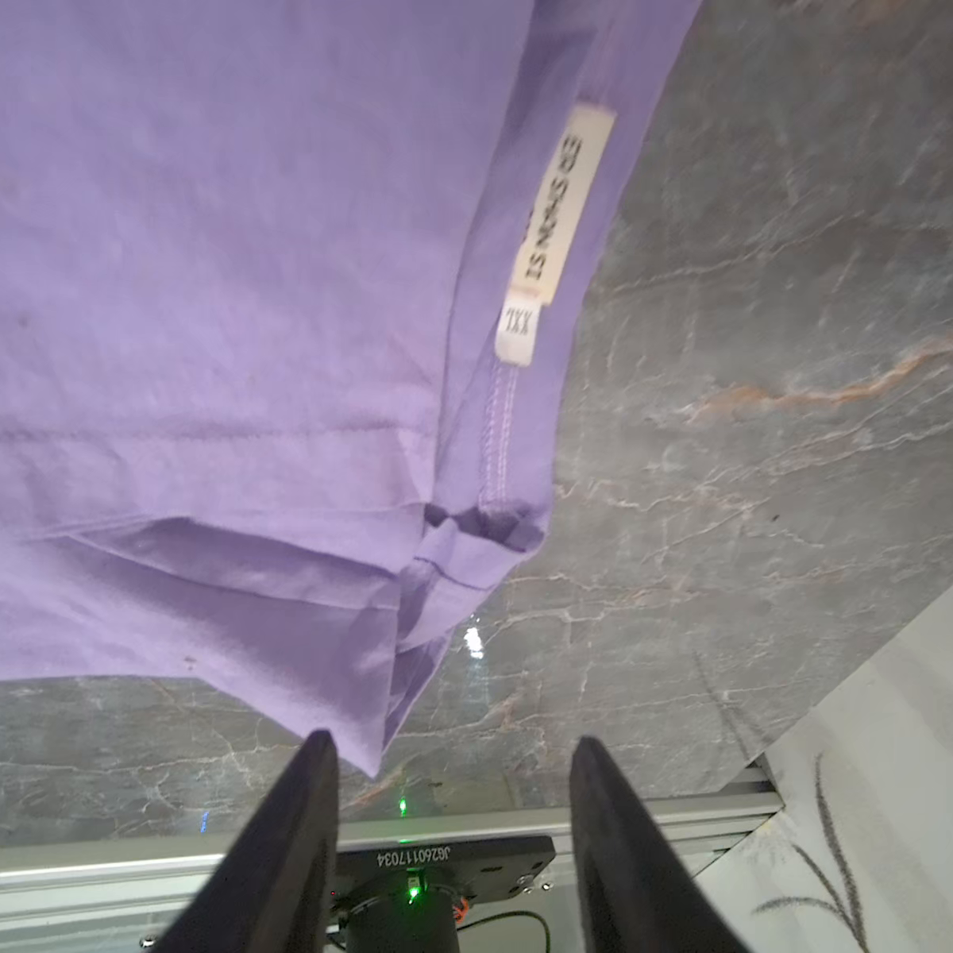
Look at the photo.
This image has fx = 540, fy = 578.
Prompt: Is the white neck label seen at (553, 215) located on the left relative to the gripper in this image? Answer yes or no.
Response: No

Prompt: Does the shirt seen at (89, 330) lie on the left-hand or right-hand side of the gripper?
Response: Left

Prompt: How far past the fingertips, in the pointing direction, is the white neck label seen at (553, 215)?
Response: 0.077 meters

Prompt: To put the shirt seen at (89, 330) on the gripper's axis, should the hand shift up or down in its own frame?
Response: Up

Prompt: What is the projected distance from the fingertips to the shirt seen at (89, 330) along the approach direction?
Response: 0.049 meters

